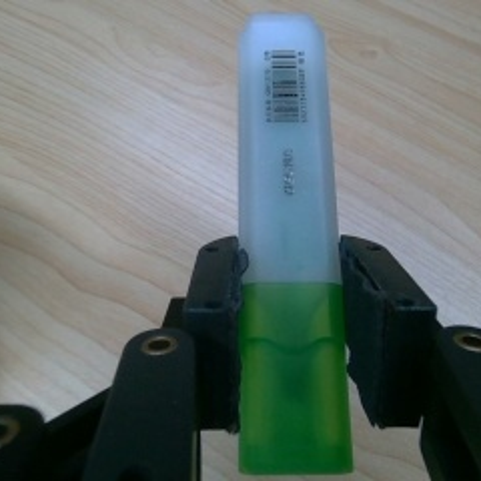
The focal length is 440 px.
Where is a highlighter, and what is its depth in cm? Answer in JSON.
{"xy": [289, 241], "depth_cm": 8.9}
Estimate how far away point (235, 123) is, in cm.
22.3
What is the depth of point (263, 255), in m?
0.088
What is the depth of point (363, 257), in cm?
8.6
